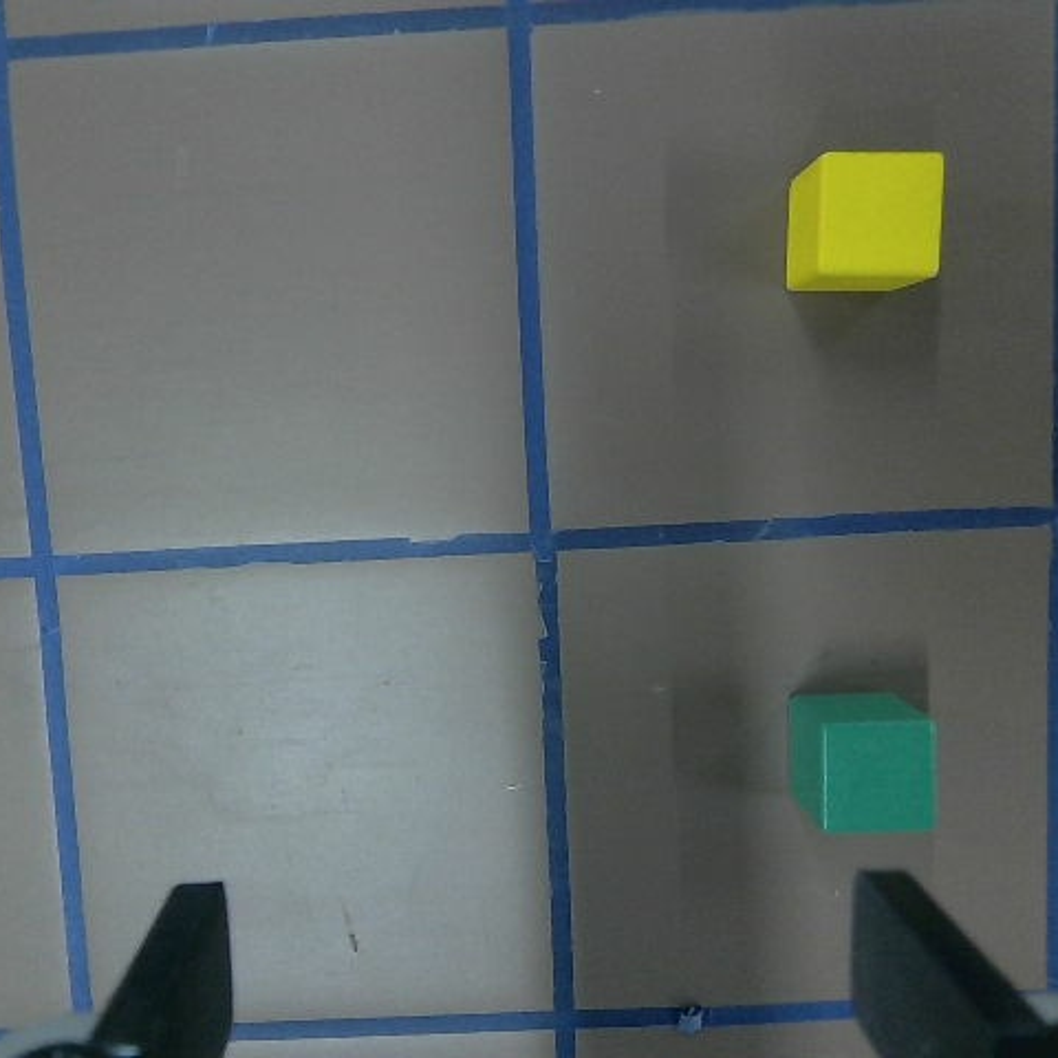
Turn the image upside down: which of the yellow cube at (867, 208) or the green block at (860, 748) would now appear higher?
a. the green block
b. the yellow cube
a
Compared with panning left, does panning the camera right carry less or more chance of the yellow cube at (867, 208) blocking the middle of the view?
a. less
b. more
b
